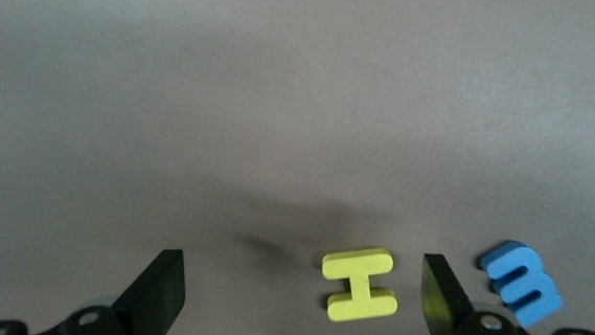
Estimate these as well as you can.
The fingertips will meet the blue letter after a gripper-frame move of 9.7 centimeters right, 1.4 centimeters down and 1.7 centimeters forward.
